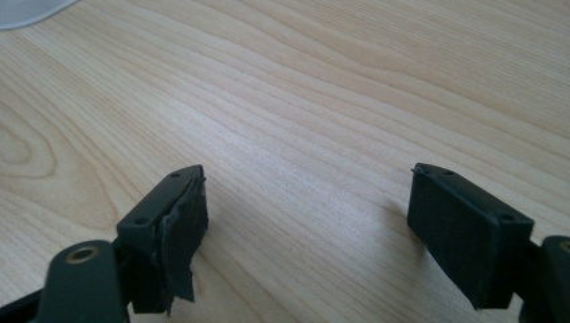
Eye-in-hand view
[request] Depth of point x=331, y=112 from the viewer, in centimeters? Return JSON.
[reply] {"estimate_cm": 13.1}
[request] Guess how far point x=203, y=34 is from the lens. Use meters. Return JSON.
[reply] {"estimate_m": 0.158}
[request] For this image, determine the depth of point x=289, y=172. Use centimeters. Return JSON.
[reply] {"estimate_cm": 11.6}
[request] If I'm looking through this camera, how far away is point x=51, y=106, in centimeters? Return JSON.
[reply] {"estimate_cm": 13.3}
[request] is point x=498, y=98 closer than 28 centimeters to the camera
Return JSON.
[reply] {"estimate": true}
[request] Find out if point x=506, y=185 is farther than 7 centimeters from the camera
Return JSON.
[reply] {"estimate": true}
